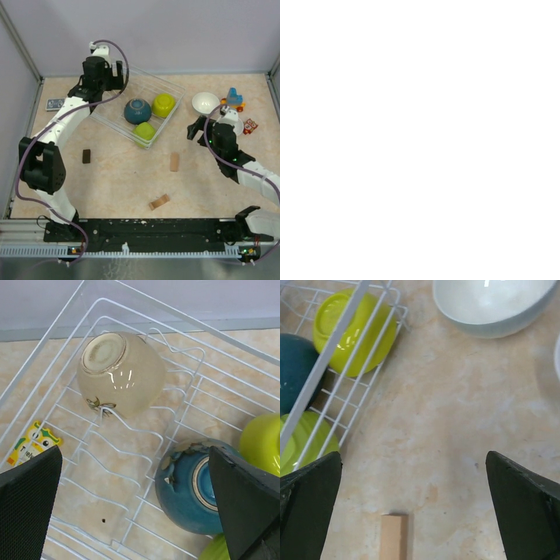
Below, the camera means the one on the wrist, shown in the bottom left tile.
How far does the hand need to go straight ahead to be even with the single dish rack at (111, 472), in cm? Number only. 9.5
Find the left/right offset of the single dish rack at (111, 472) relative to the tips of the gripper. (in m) left: 0.034
